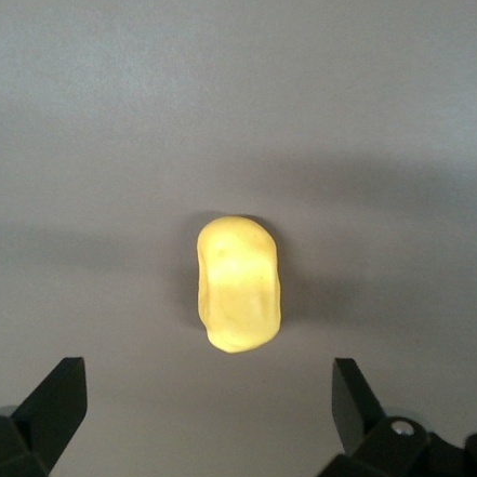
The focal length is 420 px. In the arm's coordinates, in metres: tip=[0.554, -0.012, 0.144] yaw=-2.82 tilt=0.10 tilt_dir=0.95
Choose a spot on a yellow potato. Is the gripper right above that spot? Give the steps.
Yellow potato: at (236, 250)
Going straight down, the gripper lands at: (232, 304)
Offset right in the picture ≈ 0.003 m
Offset up in the picture ≈ 0.033 m
Picture right, in the arm's axes = (cos(yaw), sin(yaw)) = (cos(-2.82), sin(-2.82)) = (-0.949, -0.316)
Picture up, in the arm's axes = (-sin(yaw), cos(yaw)) = (0.316, -0.949)
Move = offset right · picture right + offset up · picture up = 0.003 · (-0.949, -0.316) + 0.033 · (0.316, -0.949) = (0.008, -0.032) m
Goal = tip + move = (0.554, -0.012) + (0.008, -0.032) = (0.562, -0.044) m
Distance to move = √(0.008² + (-0.032)²) = 0.033 m
Lined up (within 0.02 m)? 0.033 ≥ 0.02, so no
